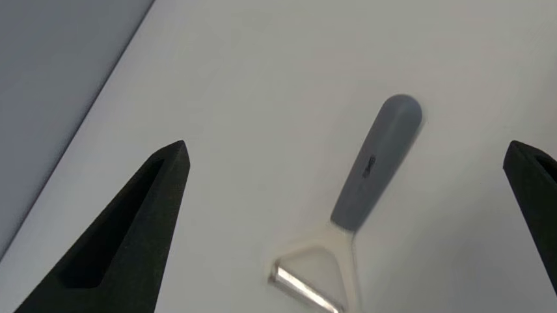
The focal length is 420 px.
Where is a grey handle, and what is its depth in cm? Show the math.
Pixel: (388, 141)
Edges: (344, 228), (410, 96)
Size in the image = sqrt((410 - 344)^2 + (228 - 96)^2) = 148 px
True size: about 8.5 cm
Distance = focal length * true size / size in the image = 420 * 8.5 / 148 = 24.1 cm
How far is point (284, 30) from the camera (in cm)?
27.8
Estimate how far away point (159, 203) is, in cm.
9.6
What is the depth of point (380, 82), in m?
0.26
